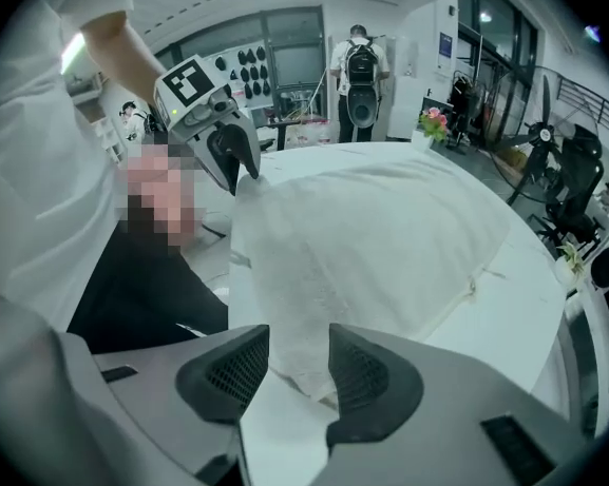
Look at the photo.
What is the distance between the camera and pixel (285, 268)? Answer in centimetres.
It's 18.3 centimetres away.

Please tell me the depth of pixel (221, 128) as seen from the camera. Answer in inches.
That's 7.9 inches.

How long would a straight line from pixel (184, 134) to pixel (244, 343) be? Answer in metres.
Best guess: 0.265 metres.

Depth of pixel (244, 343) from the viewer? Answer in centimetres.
8.1 centimetres or so.

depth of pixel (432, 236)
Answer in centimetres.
About 20.2 centimetres.

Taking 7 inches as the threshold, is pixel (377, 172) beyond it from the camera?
yes

